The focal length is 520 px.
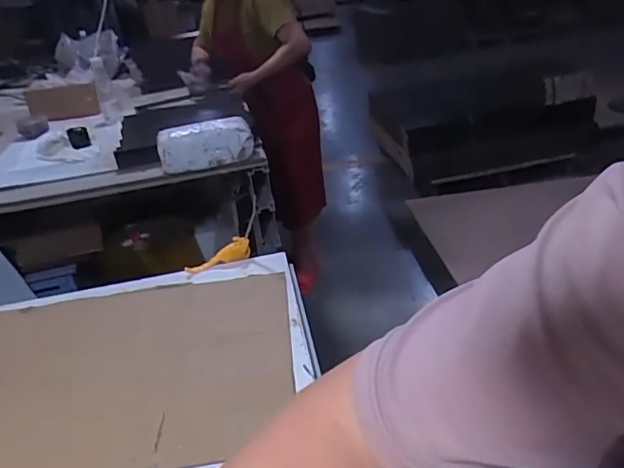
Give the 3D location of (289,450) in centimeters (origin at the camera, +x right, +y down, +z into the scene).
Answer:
(-1.0, 9.9, 23.4)

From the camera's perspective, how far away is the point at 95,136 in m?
1.880

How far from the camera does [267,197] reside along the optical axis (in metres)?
1.628

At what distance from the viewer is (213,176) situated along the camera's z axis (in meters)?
1.548

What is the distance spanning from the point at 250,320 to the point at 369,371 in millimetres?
683

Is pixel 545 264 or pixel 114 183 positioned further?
pixel 114 183

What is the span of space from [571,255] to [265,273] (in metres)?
0.810

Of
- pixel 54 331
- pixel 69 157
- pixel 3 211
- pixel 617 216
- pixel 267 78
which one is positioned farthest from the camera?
pixel 267 78

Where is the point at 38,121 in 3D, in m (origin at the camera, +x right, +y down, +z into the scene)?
(-1.030, -0.422, 2.001)

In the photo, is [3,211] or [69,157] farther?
[69,157]

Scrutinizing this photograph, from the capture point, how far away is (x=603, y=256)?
7.59 inches

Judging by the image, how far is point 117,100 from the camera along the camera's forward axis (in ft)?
6.822

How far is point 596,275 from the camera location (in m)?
0.192

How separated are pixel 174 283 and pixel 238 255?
0.141 m

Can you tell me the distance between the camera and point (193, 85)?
2.180 meters

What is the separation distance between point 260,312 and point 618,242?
77.4 centimetres

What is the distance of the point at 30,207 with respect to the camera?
1.511 m

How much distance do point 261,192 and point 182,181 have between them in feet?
0.835

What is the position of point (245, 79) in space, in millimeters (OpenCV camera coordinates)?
(-274, -633, 2157)

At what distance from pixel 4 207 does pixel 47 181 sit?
135 mm

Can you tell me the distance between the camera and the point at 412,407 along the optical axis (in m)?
0.219

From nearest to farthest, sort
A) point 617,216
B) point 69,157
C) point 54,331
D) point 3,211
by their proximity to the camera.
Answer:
1. point 617,216
2. point 54,331
3. point 3,211
4. point 69,157

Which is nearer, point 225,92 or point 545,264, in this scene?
point 545,264
